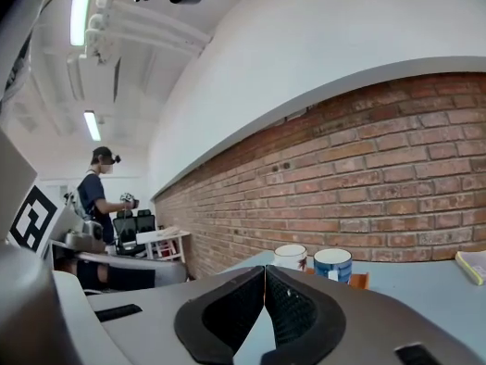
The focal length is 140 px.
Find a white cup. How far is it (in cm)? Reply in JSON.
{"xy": [292, 257], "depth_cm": 27.8}
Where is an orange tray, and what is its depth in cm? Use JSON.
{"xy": [360, 282], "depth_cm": 25.4}
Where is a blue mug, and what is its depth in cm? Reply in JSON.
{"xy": [333, 265], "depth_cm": 21.9}
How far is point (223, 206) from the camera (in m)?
1.038
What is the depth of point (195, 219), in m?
1.409
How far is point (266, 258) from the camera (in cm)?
64.8
